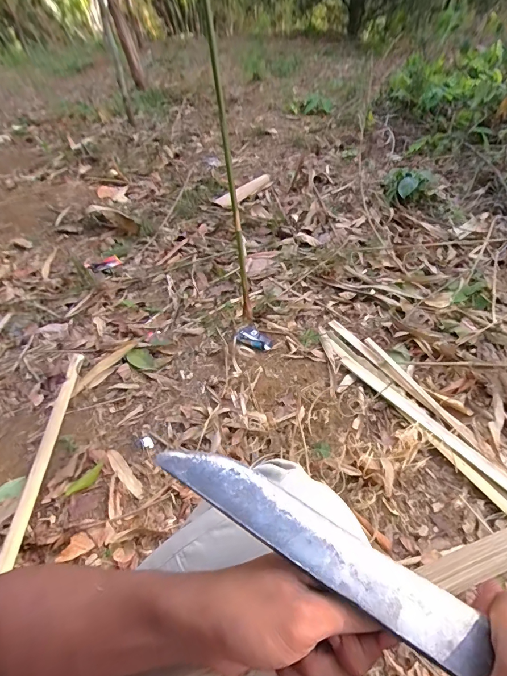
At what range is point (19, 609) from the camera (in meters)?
0.284

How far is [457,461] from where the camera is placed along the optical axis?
2.342 feet

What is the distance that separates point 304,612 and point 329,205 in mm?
1617

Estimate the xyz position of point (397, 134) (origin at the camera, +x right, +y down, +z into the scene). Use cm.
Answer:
(85.2, -120.6, 218.3)

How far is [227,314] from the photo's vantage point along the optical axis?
42.94 inches

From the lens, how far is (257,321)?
1043 millimetres

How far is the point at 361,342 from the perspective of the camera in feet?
3.178

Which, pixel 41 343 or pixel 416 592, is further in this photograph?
pixel 41 343

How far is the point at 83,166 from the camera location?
2.243 metres

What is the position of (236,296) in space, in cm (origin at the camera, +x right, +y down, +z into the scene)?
(-5.5, -13.2, 116.0)

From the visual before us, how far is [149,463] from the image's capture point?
76.0 centimetres

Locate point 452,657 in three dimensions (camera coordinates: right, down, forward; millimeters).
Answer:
(101, 163, 187)

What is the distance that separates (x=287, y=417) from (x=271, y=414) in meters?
0.037

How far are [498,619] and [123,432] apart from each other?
743 millimetres

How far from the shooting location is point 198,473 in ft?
0.787

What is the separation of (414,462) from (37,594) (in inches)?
26.27

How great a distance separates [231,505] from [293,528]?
1.59 inches

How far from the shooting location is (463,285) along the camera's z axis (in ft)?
3.654

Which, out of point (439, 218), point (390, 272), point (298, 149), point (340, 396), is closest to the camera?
point (340, 396)

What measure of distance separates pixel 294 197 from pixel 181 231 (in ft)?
1.783

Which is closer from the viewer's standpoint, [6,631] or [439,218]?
[6,631]

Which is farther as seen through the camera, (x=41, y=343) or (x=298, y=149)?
(x=298, y=149)

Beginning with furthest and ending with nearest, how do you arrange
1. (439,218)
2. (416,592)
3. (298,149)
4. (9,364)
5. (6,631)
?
(298,149) → (439,218) → (9,364) → (6,631) → (416,592)
